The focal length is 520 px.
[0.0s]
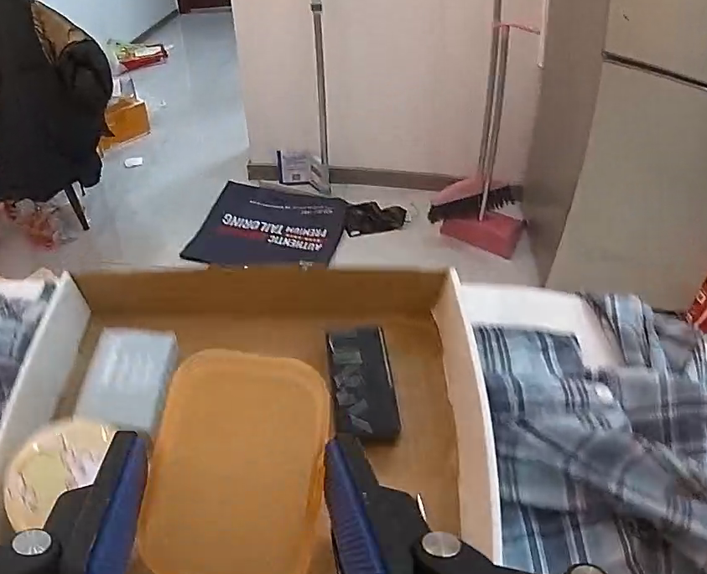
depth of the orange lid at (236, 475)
0.11 m
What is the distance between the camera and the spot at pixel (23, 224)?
1.54 m
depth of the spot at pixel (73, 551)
0.07 m
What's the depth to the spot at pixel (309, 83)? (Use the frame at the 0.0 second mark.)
1.51 m
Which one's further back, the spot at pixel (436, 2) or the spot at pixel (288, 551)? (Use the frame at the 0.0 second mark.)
the spot at pixel (436, 2)
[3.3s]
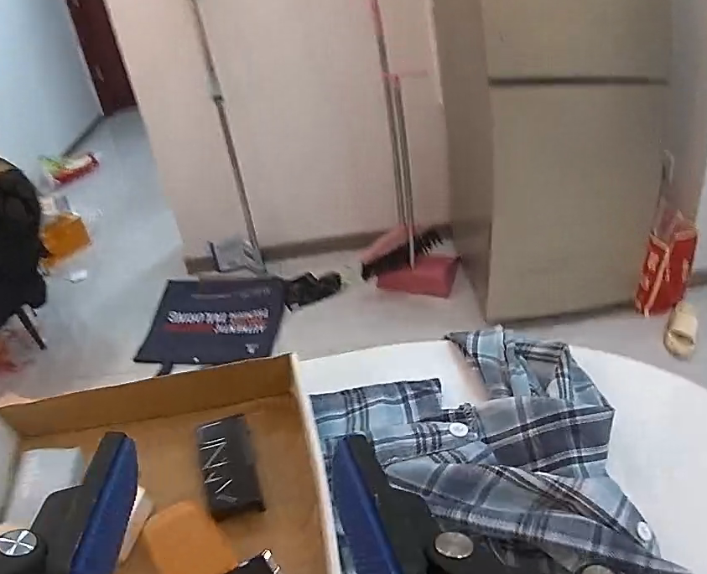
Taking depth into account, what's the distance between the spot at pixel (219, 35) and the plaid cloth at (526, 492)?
1.45 m
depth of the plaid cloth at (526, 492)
0.26 m
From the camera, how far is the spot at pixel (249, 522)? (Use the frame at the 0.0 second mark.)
0.10 m
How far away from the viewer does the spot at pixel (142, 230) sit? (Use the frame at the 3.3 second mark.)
2.16 m
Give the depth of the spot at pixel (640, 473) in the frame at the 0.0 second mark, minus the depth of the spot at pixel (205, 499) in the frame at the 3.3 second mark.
-0.07 m
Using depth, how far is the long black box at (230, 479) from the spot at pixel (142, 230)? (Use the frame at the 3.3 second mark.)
2.09 m
